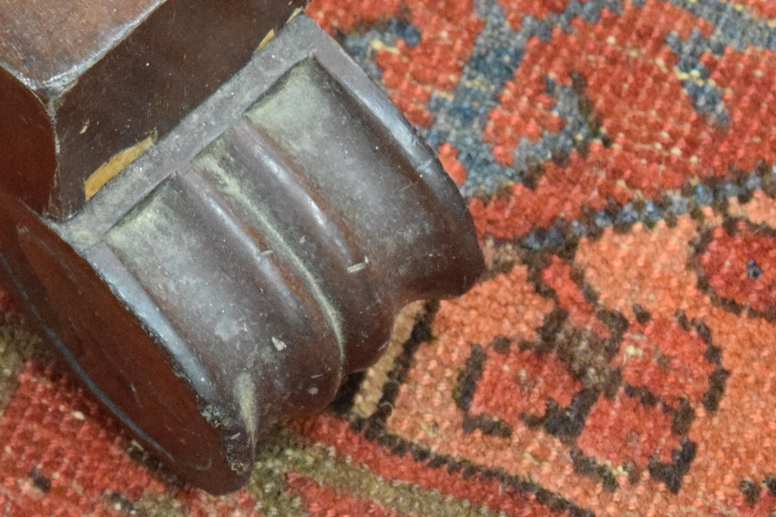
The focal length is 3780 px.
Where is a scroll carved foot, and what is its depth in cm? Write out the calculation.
Location: (240, 256)
Edge pixels: (70, 363), (424, 144)
Span in the image = √((424 − 70)² + (363 − 144)²) = 416 px
Real span ≈ 6.5 cm
Depth = focal length × real span ÷ span in the image = 3780 × 6.5 ÷ 416 = 59.1 cm
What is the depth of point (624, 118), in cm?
65.0
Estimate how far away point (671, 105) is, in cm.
65.2
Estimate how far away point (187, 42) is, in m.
0.57
